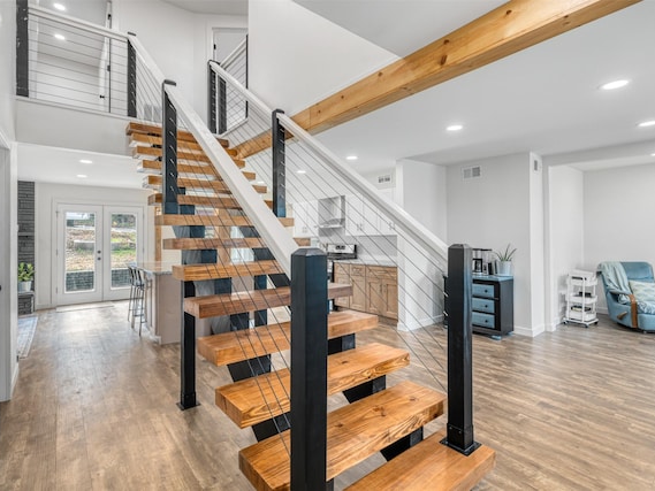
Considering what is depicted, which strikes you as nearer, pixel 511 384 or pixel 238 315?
pixel 238 315

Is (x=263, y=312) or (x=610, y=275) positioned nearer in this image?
(x=263, y=312)

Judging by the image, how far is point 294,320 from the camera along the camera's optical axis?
1.02 meters

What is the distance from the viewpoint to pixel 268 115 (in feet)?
9.73

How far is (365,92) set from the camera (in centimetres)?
284

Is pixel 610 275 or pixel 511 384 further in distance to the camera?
pixel 610 275

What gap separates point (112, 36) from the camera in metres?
4.33

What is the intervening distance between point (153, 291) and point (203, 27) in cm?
452

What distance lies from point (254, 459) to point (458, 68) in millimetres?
2365

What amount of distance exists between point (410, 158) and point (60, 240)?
22.2ft

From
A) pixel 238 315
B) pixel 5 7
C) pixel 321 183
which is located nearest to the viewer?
pixel 238 315

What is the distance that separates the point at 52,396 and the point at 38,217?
534 cm

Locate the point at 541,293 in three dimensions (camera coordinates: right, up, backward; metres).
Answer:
(2.89, -0.65, -5.01)

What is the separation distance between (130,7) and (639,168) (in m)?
8.12

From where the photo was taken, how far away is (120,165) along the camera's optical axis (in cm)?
518

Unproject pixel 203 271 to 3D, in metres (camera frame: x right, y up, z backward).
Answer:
(-0.75, -0.16, -2.15)

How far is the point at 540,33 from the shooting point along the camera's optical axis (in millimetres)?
1911

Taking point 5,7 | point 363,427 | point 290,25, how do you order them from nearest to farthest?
point 363,427, point 5,7, point 290,25

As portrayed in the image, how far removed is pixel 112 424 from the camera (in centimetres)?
244

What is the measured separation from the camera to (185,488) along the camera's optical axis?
1841mm

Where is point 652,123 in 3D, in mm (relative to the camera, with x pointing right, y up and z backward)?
(3210, 1210, -3717)

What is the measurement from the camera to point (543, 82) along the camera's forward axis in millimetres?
2660

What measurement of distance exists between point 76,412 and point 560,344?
4967mm
